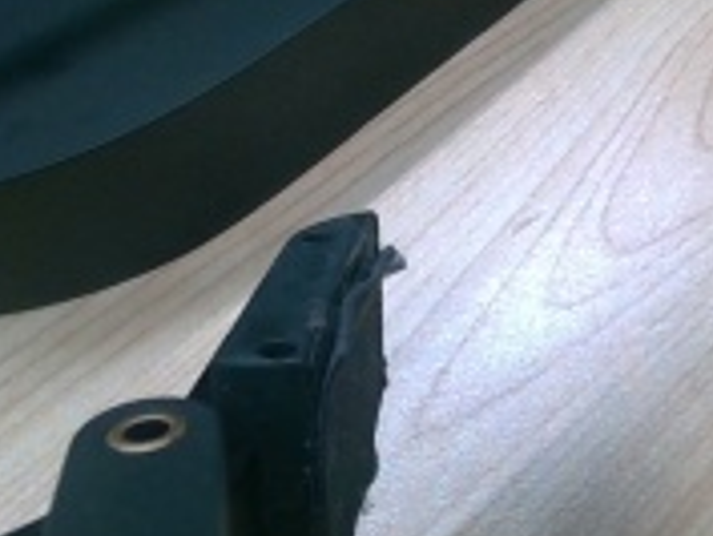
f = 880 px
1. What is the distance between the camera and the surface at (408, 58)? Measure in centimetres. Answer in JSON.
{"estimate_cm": 17.2}
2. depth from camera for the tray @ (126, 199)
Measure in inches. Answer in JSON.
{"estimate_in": 5.8}
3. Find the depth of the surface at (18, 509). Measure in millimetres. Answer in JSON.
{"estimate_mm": 139}
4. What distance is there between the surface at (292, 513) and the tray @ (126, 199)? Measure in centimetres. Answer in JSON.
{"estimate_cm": 8.3}
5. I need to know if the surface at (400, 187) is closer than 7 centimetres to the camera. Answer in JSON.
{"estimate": false}
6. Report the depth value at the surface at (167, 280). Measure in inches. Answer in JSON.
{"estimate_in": 6.3}
